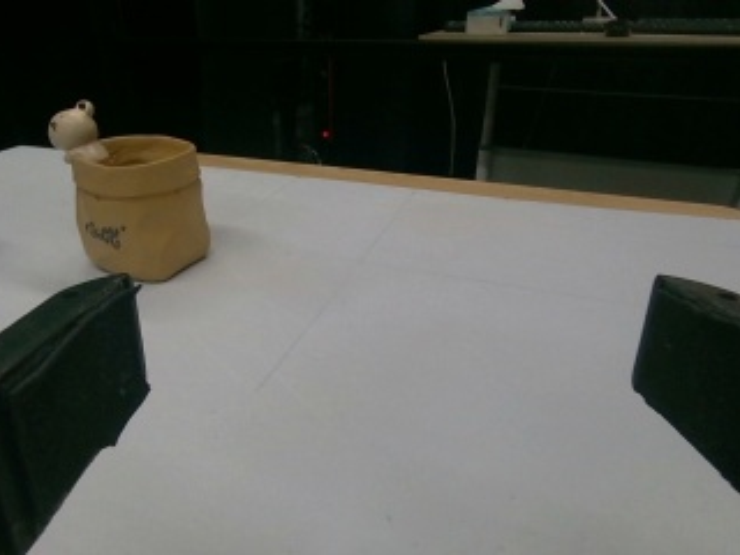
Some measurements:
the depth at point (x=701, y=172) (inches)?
The depth is 61.9 in.
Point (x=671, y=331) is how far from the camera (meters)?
I'd estimate 0.084 m.
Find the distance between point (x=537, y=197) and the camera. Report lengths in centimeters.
About 50.2 cm from the camera.
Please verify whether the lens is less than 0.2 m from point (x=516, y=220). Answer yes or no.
no
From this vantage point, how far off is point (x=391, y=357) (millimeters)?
Roughly 257 mm.
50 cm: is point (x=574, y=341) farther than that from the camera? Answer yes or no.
no
